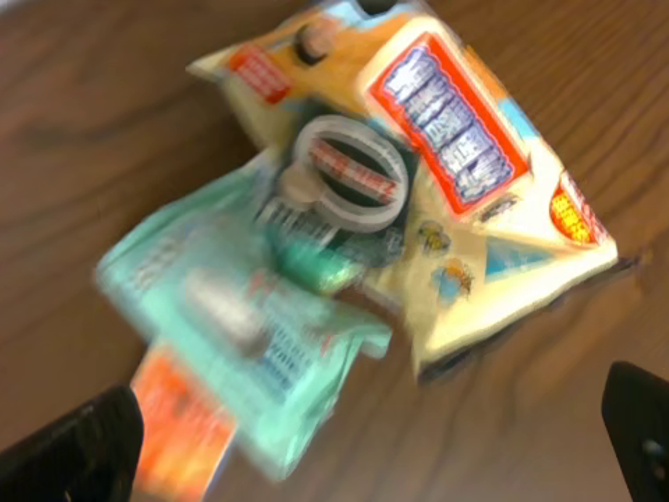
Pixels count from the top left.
Depth reading at the snack packets at [392, 197]? Answer in inches.
Answer:
8.2 inches
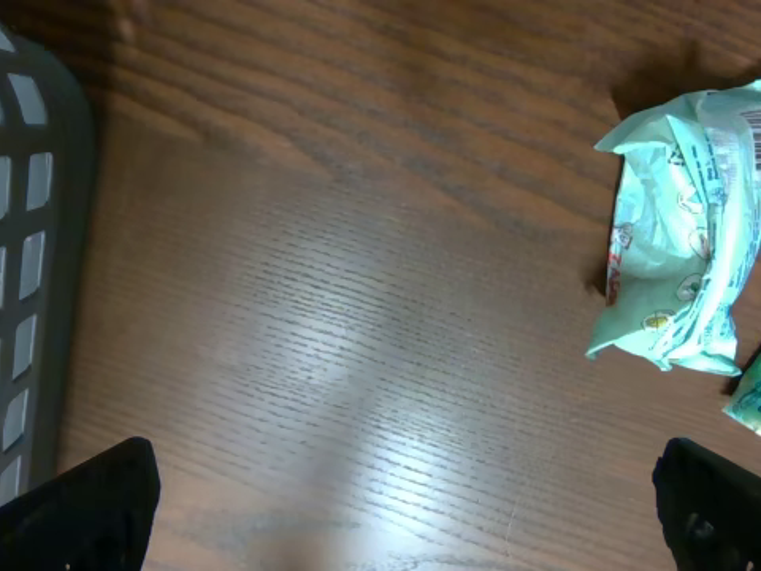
Depth reading at the crumpled teal packet at [693, 222]? Answer in inches.
Answer:
7.6 inches
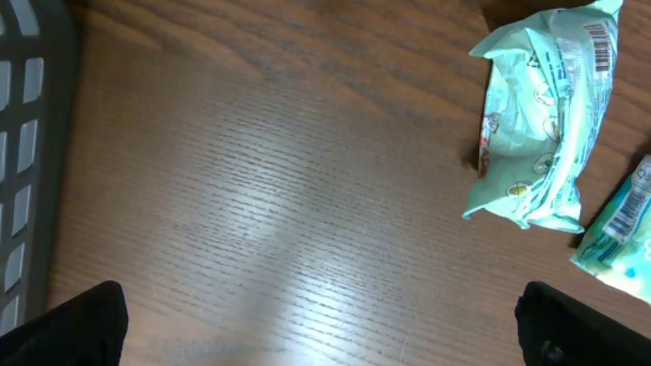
Depth reading at the teal packet at [547, 113]? Answer in inches.
Answer:
7.6 inches
